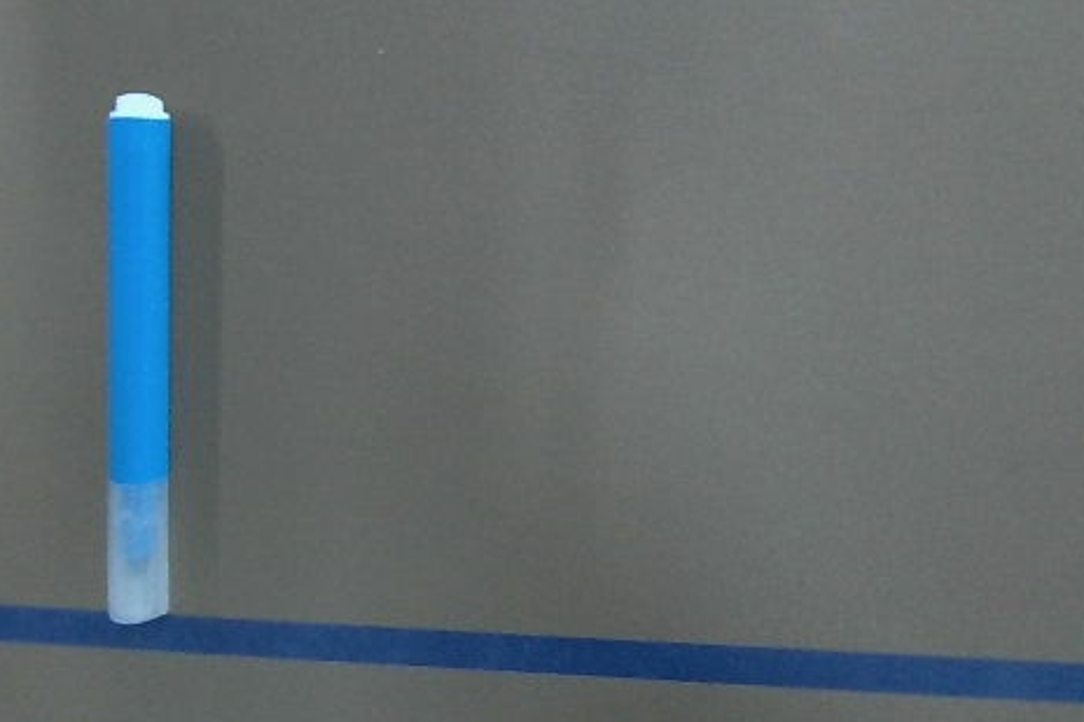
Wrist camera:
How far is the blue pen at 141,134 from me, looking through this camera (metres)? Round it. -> 0.27m
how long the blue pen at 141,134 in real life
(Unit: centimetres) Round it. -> 13cm
